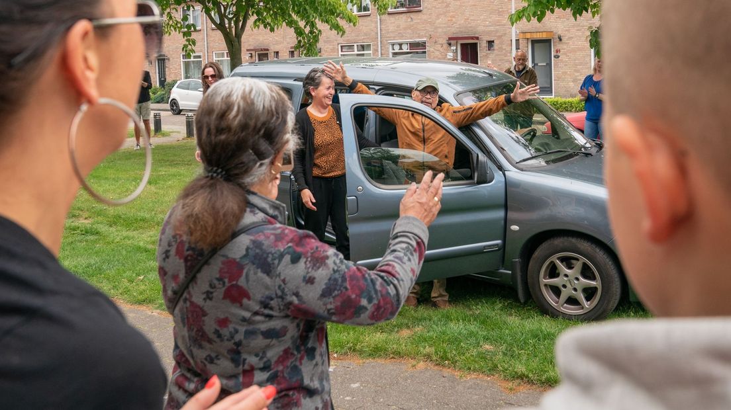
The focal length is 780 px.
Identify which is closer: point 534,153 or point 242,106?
point 242,106

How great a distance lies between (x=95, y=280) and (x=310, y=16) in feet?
40.6

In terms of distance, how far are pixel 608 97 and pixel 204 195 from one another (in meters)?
1.76

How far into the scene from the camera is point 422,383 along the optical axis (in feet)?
16.9

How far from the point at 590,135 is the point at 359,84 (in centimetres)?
542

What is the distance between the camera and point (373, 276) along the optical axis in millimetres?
2432

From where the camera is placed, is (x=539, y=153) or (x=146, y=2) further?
(x=539, y=153)

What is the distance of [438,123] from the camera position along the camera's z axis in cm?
622

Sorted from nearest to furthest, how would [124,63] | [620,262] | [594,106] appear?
[124,63] < [620,262] < [594,106]

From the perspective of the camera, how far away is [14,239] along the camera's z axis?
1.09 m

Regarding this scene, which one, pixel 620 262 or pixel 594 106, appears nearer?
pixel 620 262

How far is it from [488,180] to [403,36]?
31803 millimetres

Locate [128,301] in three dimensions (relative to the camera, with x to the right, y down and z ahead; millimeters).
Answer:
(-2178, 884, 7188)

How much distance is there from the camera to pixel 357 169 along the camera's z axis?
6262mm

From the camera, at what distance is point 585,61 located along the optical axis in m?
32.7

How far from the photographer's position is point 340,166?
7.55 meters

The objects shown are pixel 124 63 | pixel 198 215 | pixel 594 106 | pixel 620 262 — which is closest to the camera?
pixel 124 63

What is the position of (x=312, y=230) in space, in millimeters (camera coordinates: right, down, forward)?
(-503, 243, 7480)

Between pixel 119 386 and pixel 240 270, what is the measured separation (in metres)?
1.22

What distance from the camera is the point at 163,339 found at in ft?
20.4

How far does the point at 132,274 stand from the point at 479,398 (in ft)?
14.0

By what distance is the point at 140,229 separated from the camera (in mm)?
9969

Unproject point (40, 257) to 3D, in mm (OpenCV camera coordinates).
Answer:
(-454, 74, 1095)
